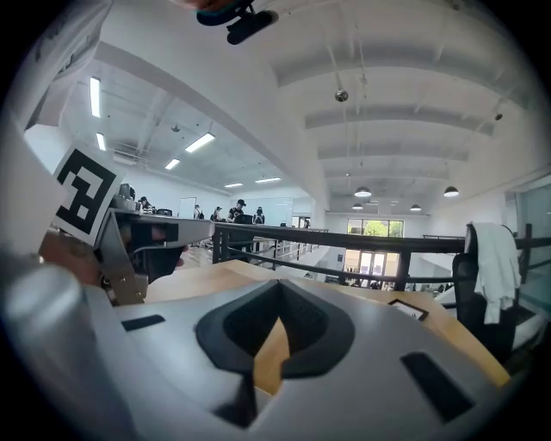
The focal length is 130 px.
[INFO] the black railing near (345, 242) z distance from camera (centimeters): 68
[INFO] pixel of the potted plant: no potted plant in this image
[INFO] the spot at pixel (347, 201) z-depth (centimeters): 519
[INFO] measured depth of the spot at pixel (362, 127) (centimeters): 250
